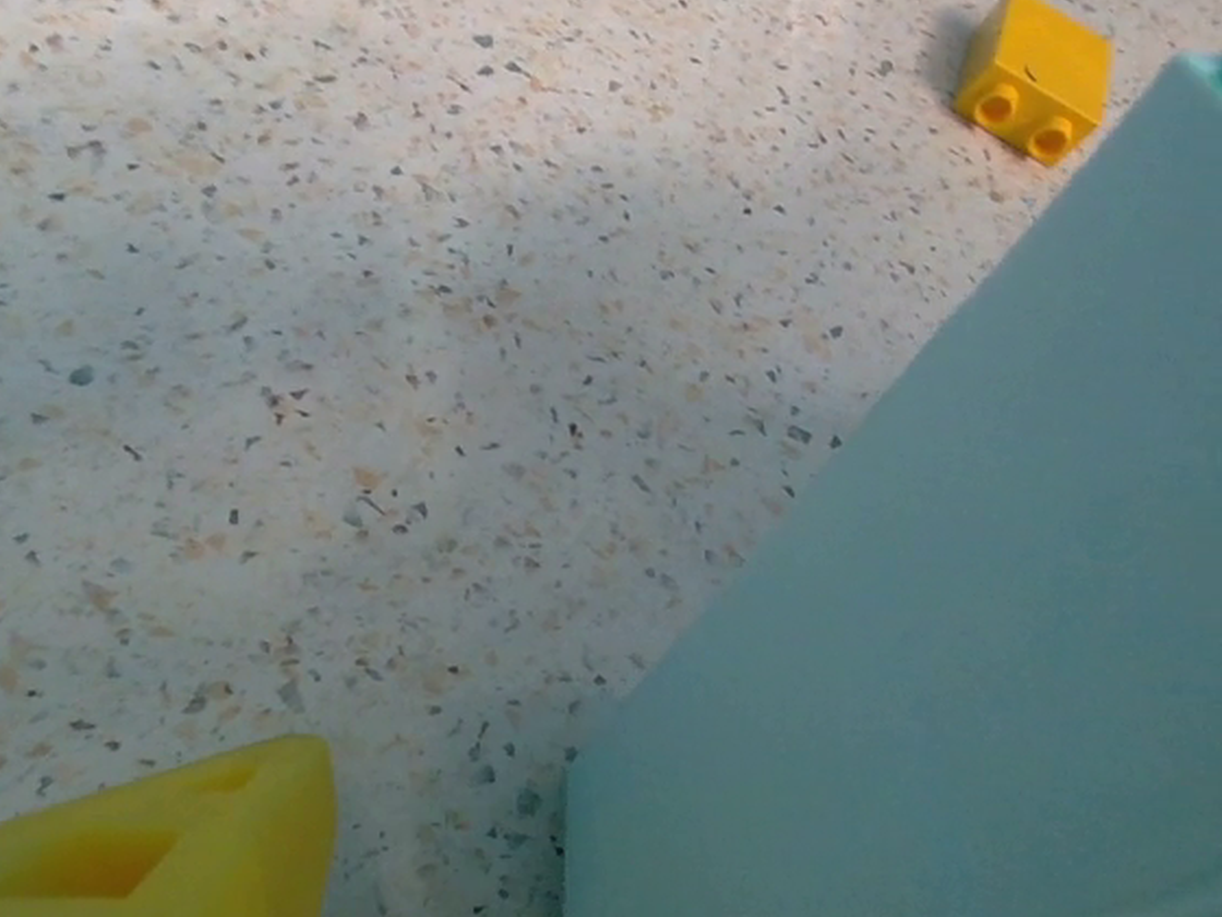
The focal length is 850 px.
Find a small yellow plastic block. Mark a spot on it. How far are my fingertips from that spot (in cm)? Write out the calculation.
Where the fingertips would meet: pixel (541, 782), depth ~ 9.3 cm
Small yellow plastic block: pixel (1037, 77), depth ~ 20.7 cm
Forward = object depth - fingertip depth = 20.7 - 9.3 = 11.4 cm
Right of the fingertips ~ 12.4 cm
Down from the fingertips ~ -13.1 cm
Straight-line distance = sqrt(forward**2 + right**2 + down**2) = sqrt(11.4**2 + 12.4**2 + (-13.1)**2) = 21.3 cm
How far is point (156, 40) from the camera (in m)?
0.16
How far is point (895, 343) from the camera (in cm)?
17.6
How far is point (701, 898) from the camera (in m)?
0.08
